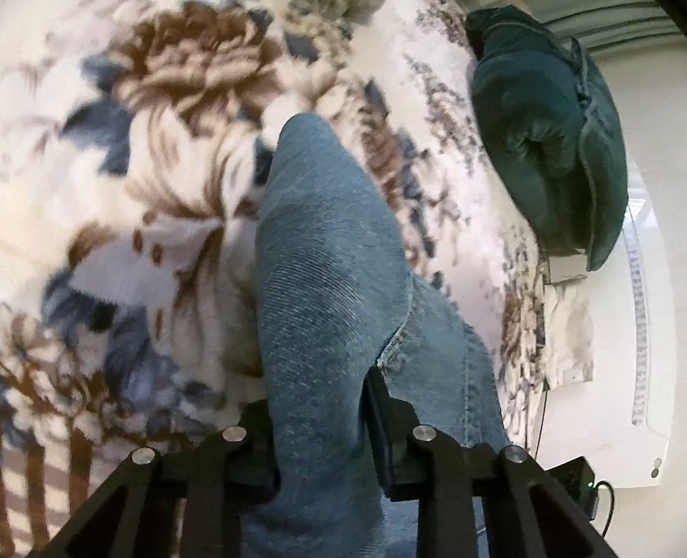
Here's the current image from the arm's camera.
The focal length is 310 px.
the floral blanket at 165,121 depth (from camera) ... 158 mm
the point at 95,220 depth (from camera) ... 127 mm
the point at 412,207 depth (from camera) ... 332 mm
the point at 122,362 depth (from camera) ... 130 mm
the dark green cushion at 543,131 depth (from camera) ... 431 mm
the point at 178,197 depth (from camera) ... 165 mm
